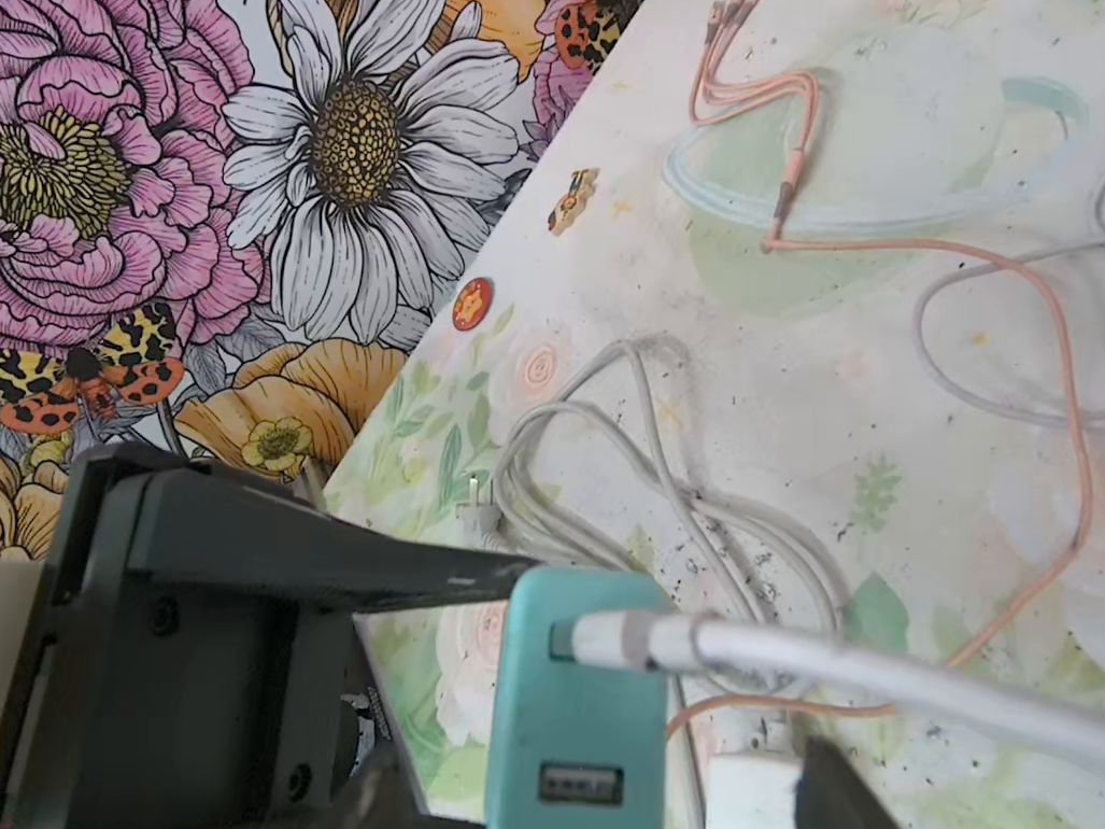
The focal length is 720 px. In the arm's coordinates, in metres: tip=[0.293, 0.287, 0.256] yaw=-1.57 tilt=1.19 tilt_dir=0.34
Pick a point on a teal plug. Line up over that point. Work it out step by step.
Teal plug: at (572, 794)
Spot straight below the gripper: (662, 791)
Error right in the image ≈ -0.011 m
Error up in the image ≈ 0.000 m
Image right, in the arm's axes = (cos(yaw), sin(yaw)) = (cos(-1.57), sin(-1.57)) = (0.001, -1.000)
Image up, in the arm's axes = (-sin(yaw), cos(yaw)) = (1.000, 0.001)
Move = error right × image right + error up × image up = -0.011 × (0.001, -1.000) + 0.000 × (1.000, 0.001) = (0.000, 0.011) m
Target = tip + move = (0.293, 0.287) + (0.000, 0.011) = (0.293, 0.298) m
Distance to move = √(0.000² + 0.011²) = 0.011 m
Already lined up (within 0.02 m)? 0.011 < 0.02, so yes
